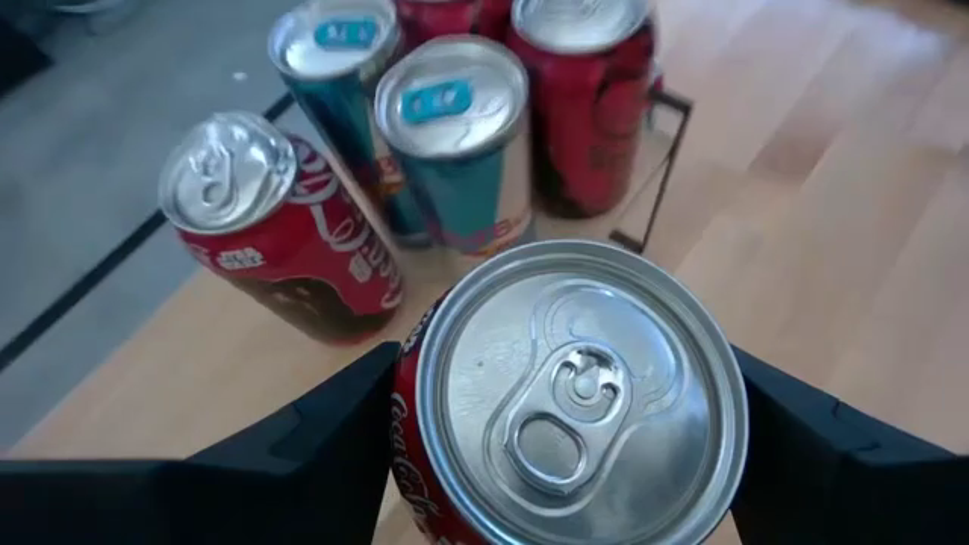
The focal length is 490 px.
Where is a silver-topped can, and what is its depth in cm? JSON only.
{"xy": [451, 93], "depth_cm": 16.8}
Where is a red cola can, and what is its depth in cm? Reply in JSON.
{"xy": [583, 40], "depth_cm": 18.8}
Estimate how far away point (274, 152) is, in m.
0.180
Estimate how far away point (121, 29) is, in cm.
211.7
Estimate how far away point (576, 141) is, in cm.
22.1
